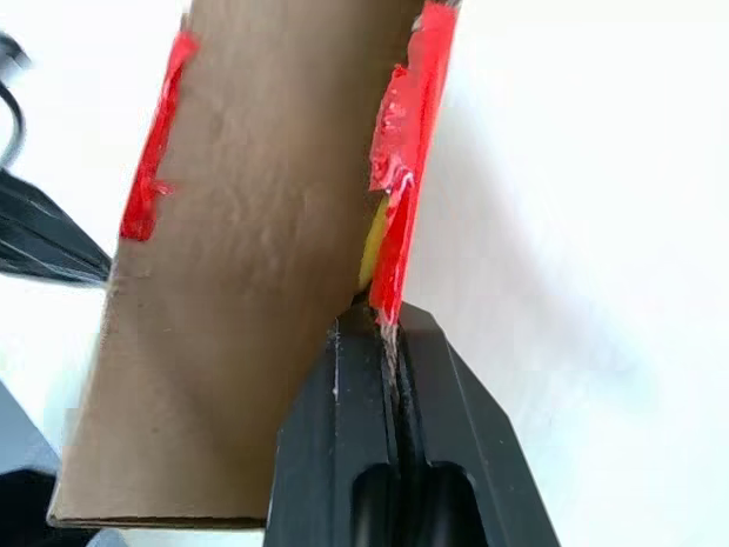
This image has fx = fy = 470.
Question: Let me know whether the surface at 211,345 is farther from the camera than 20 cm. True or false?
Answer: false

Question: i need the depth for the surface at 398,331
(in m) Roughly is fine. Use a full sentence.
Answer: From where the picture was taken, the surface at 398,331 is about 0.07 m away.

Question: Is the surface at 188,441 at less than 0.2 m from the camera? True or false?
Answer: true

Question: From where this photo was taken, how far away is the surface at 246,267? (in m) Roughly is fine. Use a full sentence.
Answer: The surface at 246,267 appears at a camera distance of 0.11 m.

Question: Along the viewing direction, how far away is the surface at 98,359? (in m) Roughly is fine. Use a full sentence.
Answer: From where the picture was taken, the surface at 98,359 is about 0.09 m away.

